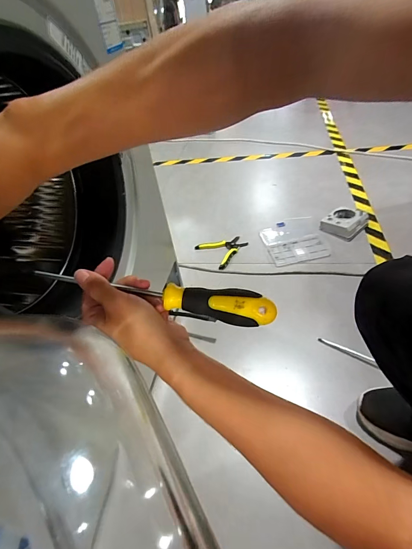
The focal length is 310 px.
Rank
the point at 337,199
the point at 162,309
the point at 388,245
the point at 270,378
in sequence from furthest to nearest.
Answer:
the point at 337,199 → the point at 388,245 → the point at 270,378 → the point at 162,309

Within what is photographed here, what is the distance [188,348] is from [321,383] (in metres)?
0.489

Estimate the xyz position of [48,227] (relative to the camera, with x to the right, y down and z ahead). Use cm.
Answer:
(-34.6, -10.3, 67.9)

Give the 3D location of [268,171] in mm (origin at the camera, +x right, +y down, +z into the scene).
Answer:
(279, -461, 1391)

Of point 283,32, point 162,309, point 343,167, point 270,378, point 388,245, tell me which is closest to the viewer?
point 283,32

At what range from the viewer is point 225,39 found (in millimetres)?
200

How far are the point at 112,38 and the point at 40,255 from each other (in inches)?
17.34

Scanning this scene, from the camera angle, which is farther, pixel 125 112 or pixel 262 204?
pixel 262 204

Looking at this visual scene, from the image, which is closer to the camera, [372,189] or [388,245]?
[388,245]

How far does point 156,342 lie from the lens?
261 mm

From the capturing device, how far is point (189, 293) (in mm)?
292

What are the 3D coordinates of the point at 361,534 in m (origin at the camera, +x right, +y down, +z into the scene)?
(0.103, 0.172, 0.206)

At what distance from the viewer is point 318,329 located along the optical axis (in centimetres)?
74.7

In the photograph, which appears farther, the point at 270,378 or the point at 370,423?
the point at 270,378

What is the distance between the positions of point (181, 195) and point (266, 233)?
0.457 m

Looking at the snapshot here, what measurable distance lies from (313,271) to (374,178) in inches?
22.02

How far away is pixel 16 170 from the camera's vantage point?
21.3cm

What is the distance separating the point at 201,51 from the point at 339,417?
63.4 centimetres

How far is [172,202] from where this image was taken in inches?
50.55

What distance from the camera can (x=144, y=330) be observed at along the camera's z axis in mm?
262

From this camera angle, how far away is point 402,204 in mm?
1056

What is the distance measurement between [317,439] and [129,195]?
0.472 m

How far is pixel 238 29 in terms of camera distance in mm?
196
